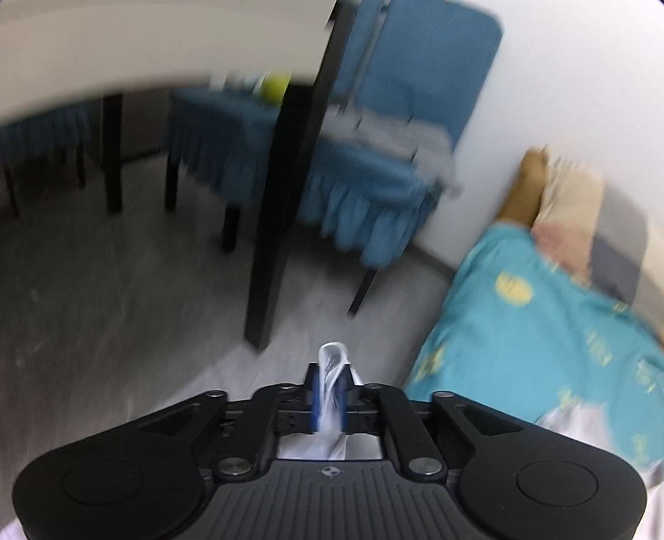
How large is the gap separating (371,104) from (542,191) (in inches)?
21.81

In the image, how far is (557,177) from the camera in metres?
0.670

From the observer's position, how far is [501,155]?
0.856 meters

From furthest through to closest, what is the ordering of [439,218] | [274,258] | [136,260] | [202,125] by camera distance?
[439,218], [136,260], [202,125], [274,258]

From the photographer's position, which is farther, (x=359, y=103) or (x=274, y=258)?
(x=359, y=103)

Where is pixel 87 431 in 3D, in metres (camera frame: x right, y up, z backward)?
(-0.504, -0.319, -0.465)

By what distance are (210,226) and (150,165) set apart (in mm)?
560

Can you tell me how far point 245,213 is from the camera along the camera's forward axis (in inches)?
41.14

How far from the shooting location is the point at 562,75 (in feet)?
2.103

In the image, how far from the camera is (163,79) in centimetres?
20.8

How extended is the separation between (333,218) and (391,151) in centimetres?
20.9

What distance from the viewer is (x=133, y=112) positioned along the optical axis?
99.5 centimetres

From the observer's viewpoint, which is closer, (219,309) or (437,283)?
(219,309)

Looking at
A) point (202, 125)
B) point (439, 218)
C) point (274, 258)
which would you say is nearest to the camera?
point (274, 258)

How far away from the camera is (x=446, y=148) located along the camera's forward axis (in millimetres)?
817

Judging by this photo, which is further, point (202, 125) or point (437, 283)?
point (437, 283)

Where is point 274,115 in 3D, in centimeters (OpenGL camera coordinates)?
(-13.0, 35.6, -68.0)

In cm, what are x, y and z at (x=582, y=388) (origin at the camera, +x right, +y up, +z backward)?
(34.2, -15.2, -32.3)

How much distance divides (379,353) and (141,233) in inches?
32.04

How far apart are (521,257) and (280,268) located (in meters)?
0.460

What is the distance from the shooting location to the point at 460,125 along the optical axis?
2.821ft

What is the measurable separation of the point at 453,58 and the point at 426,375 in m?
0.901

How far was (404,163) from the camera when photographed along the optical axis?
0.645 metres
